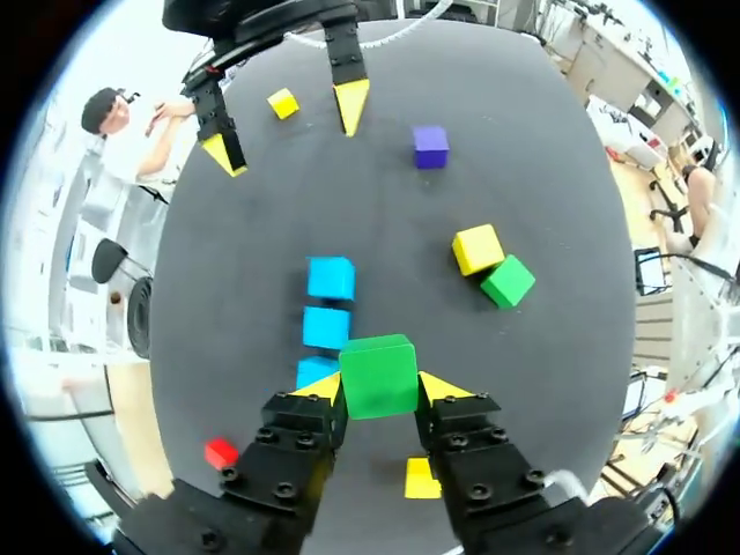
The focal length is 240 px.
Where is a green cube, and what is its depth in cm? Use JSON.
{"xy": [376, 364], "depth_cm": 9.5}
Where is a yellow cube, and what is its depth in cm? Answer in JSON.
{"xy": [476, 248], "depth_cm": 17.7}
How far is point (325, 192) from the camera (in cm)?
23.5
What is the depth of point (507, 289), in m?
0.169
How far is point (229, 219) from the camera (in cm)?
25.0
